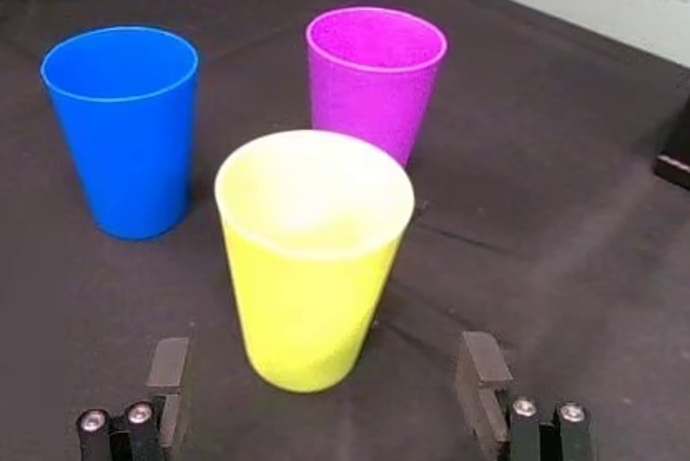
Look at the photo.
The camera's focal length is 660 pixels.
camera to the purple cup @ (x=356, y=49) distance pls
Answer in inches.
13.3

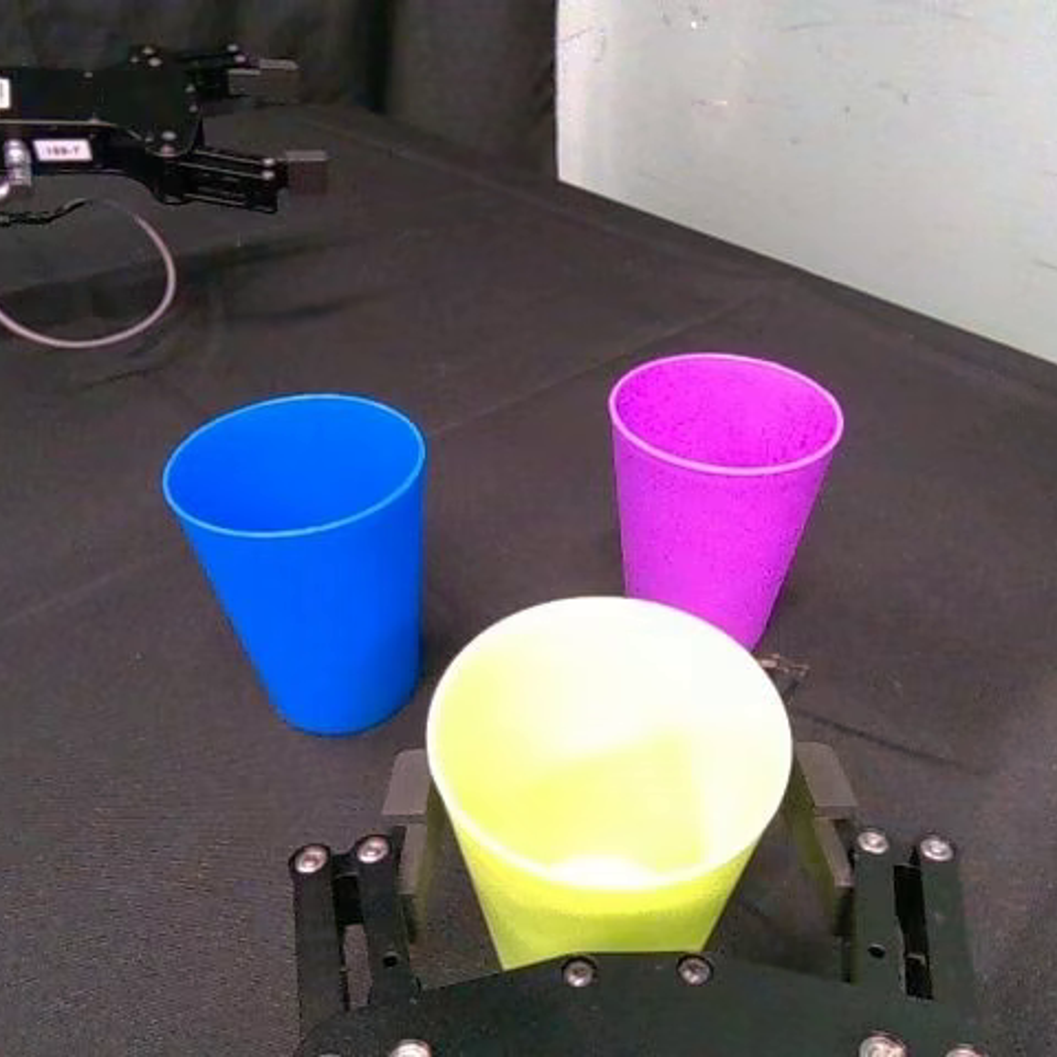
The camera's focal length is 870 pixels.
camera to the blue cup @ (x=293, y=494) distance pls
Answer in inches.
9.9

